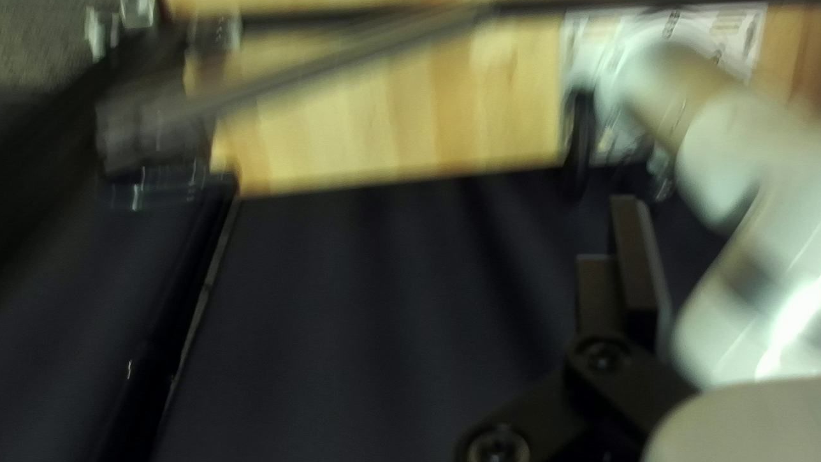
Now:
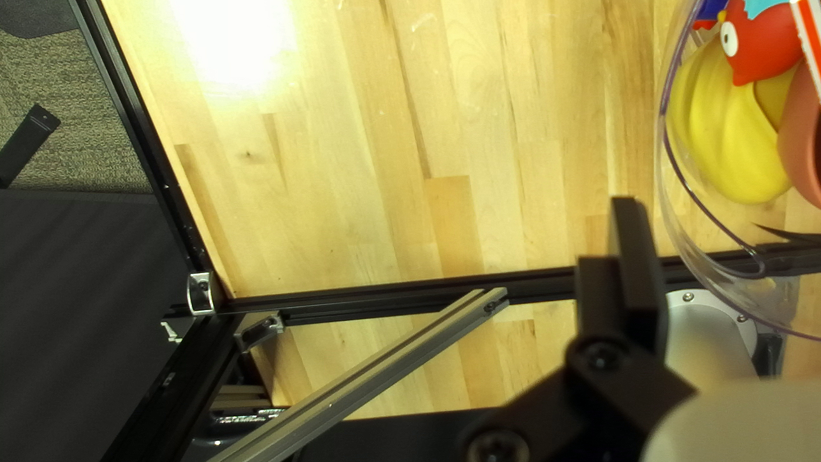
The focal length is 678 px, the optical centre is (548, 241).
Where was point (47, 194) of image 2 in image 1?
out of view
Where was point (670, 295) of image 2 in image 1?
[653, 22]
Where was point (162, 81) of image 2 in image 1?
out of view
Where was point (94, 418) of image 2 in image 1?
out of view
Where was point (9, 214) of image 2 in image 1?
out of view
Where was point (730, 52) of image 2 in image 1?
out of view
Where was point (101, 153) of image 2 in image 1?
out of view
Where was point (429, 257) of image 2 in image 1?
out of view
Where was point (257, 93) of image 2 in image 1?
out of view
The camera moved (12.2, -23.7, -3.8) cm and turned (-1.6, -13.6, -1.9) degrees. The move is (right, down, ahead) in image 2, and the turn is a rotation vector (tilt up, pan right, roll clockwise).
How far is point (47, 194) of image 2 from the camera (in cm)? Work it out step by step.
Same point in image 1: out of view, so can't triangulate
Estimated depth ~ 154.3 cm
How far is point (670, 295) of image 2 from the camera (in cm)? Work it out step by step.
Same point in image 1: (653, 22)
Lens distortion: small
With the camera's turn undone = (653, 22) rotated by (1.6, 13.6, 1.9) degrees = (838, -9)
Disparity in y = -9 - 295 = -304 px
Pixels from centre = -9 - 241 = -250 px
Depth = (focal length * move down - pixels from centre * move ahead) / disparity = (678 * (-23.7) - (-250) * (-3.8)) / (-304) = (-16068.6 - 950) / (-304) = -17018.6 / (-304) = 56.0 cm
